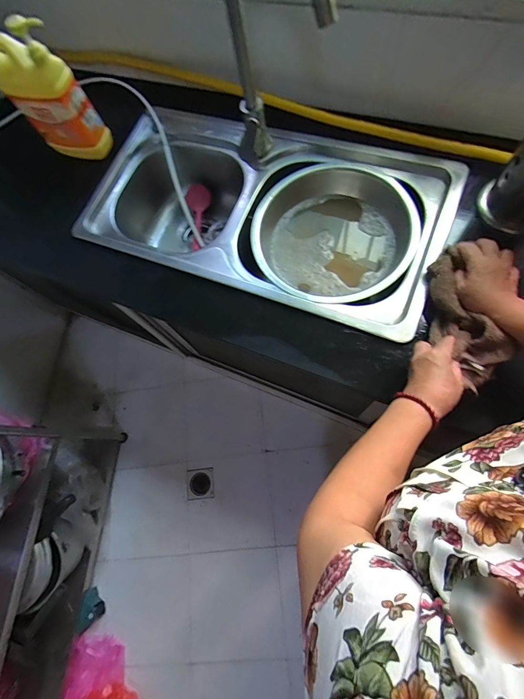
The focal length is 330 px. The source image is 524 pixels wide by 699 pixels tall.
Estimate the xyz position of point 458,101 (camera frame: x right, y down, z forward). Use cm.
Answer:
(40.8, -51.5, 68.8)

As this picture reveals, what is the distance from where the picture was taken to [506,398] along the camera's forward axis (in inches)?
23.98

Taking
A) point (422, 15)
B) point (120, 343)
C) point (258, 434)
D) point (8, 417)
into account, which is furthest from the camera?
point (120, 343)

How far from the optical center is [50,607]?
1068 mm

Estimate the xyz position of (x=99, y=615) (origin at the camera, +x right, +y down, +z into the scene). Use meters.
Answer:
(-0.539, 0.882, 1.098)

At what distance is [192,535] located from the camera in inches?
44.38

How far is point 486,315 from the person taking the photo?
0.456m

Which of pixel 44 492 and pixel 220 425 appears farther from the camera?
pixel 220 425

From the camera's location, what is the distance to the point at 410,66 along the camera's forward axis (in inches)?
24.53

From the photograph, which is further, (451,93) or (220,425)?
(220,425)

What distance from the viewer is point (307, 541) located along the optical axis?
0.978 feet

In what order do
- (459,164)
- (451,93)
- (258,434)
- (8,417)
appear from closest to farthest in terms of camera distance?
(459,164) < (451,93) < (8,417) < (258,434)

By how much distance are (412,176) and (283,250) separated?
275 millimetres

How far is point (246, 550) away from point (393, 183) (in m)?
1.124

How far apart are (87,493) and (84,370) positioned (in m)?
0.529

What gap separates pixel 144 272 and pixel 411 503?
0.577 m

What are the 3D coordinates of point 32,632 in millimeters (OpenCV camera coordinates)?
(-711, 875, 1023)

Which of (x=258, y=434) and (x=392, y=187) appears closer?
(x=392, y=187)

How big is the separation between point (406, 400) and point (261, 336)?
0.836 feet

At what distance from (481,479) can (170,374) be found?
1215mm

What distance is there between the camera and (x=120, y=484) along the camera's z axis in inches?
48.53

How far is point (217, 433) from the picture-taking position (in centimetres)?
121.9

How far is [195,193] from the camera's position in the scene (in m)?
0.815
